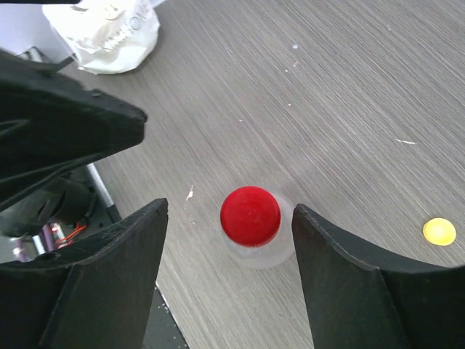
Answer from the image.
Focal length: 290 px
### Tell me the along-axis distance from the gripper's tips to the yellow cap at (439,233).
Close to 75 mm.

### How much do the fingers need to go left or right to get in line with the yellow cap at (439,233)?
240 mm right.

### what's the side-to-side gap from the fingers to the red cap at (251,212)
It's 12 mm right.

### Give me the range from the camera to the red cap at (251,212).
It's about 143 mm away.

